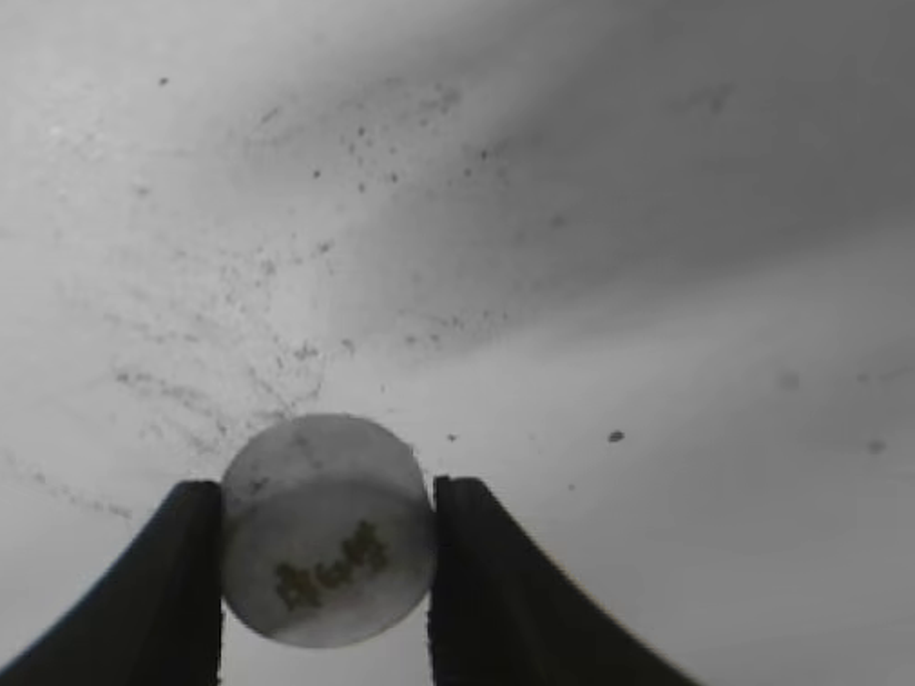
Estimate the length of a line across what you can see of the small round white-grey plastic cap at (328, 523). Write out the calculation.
Actual size ≈ 3.1 cm
Endpoints: (328, 415), (328, 648)
Size in pixels = 648 - 415 = 233 px
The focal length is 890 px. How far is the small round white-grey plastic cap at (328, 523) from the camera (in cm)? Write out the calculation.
Depth = focal length * actual size / size in pixels = 890 * 3.1 / 233 = 11.8 cm
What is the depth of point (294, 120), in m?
0.143
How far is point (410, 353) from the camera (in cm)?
16.2
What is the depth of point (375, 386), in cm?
16.7
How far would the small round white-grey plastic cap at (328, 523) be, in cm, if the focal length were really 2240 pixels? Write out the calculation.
Depth = focal length * actual size / size in pixels = 2240 * 3.1 / 233 = 29.8 cm
